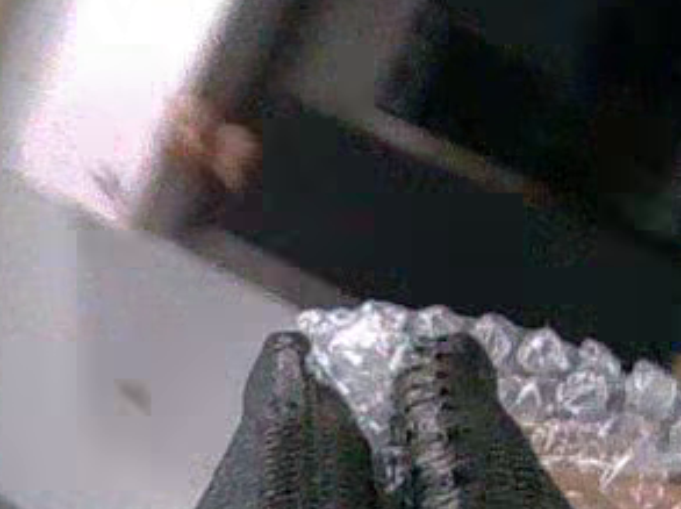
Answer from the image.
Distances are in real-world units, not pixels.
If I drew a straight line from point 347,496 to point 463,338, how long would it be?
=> 2.6 cm
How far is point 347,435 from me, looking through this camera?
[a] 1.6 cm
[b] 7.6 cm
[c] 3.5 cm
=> b
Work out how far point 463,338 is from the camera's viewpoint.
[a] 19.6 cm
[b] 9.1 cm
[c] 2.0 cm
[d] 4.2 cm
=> b
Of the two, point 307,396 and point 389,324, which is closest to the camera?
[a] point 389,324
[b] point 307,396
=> b
